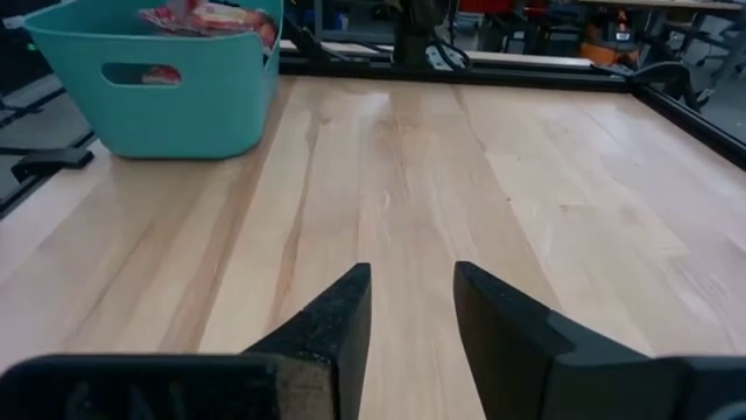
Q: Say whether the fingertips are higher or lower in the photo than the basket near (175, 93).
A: Lower.
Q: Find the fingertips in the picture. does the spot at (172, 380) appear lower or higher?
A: Lower.
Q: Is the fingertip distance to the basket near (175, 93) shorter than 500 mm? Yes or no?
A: Yes.
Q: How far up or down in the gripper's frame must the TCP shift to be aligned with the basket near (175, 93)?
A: Up: 38 mm.
